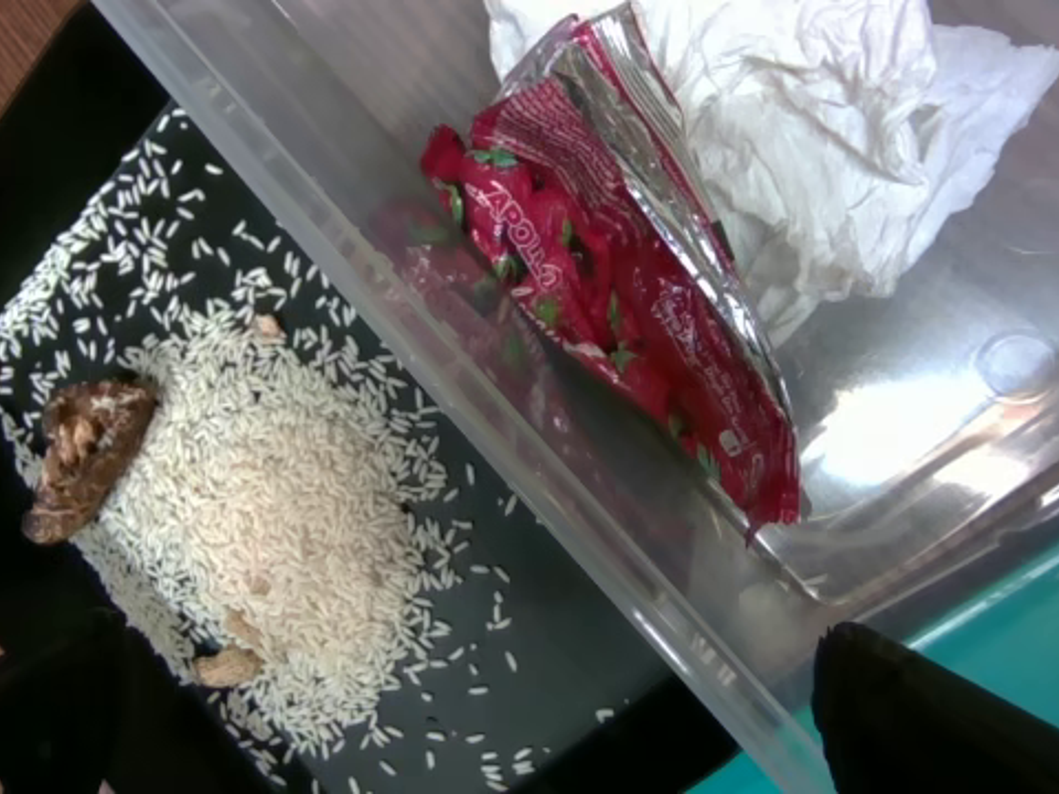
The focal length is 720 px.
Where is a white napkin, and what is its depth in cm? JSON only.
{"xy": [854, 102], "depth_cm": 16.1}
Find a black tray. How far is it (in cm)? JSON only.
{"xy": [89, 100], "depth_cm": 22.5}
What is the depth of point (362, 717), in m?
0.246
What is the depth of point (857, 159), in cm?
16.7
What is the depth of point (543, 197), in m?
0.181
